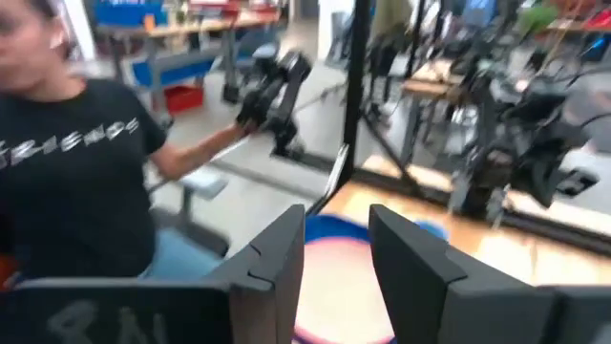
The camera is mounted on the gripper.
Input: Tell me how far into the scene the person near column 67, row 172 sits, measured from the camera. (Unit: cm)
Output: approximately 54.9 cm
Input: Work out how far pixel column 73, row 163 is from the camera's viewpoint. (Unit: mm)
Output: approximately 556 mm
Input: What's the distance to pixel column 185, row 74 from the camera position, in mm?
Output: approximately 3447 mm
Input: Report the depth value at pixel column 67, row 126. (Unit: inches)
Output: approximately 22.0 in
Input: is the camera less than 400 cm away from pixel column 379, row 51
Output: yes
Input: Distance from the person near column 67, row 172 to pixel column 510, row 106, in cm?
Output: approximately 83.1 cm
